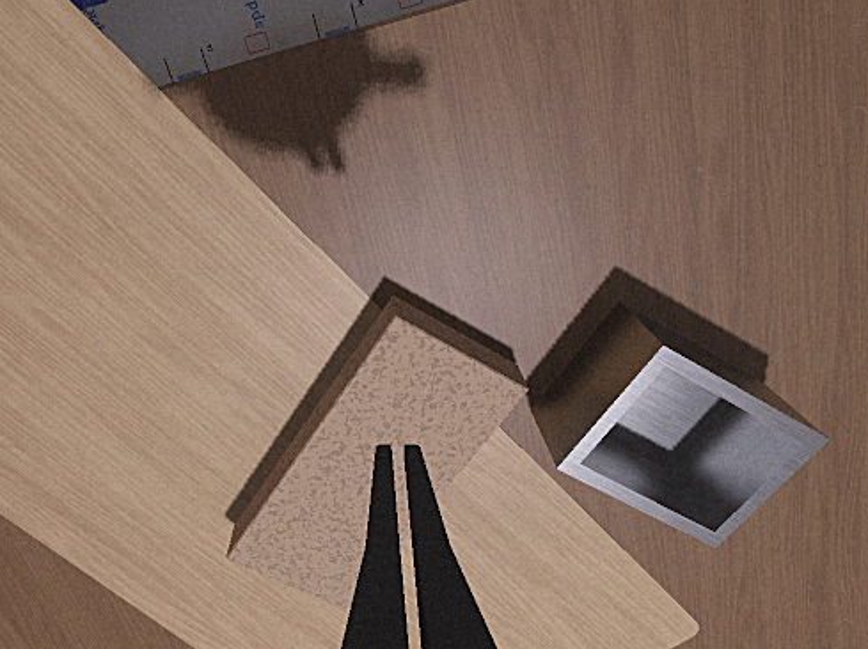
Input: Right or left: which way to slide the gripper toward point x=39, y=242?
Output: left
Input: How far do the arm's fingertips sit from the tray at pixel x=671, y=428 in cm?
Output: 21.1
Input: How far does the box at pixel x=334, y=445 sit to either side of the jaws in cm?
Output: left 2.3
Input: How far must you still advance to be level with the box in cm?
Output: 9.8
